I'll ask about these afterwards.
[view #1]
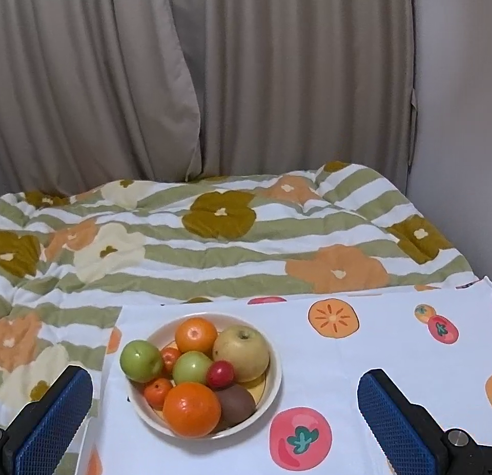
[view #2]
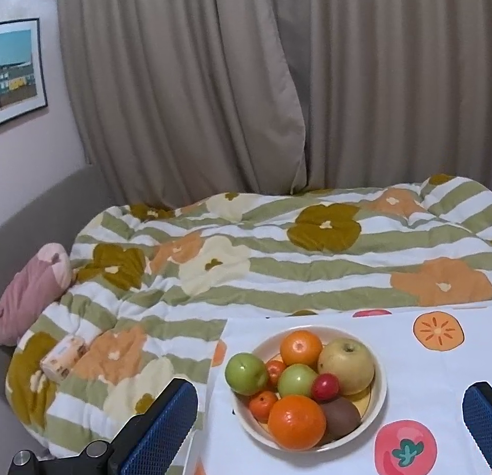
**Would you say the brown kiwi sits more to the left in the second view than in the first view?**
No

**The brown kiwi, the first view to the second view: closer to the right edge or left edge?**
Right edge

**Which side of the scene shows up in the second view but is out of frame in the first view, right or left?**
Left

